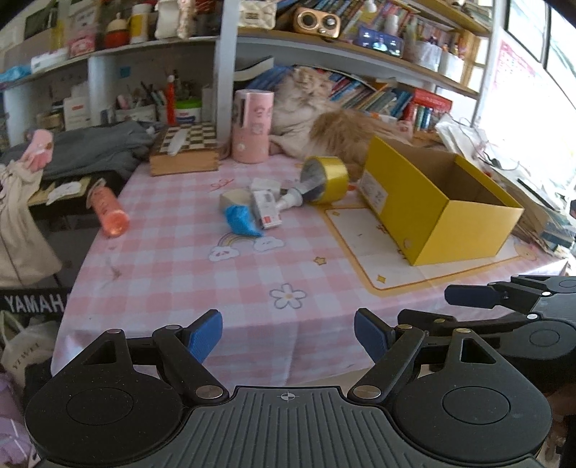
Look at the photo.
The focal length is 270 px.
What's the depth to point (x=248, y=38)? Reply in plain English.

Somewhere near 61.5 centimetres.

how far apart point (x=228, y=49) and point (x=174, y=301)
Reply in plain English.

Close to 61.6 centimetres.

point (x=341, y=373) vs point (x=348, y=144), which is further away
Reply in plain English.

Point (x=348, y=144) is deeper.

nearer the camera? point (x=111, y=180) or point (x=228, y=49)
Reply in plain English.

Should be point (x=111, y=180).

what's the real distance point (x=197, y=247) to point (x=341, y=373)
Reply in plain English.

Looks like 29.1 centimetres.

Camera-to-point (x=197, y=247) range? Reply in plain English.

33.8 centimetres, roughly.

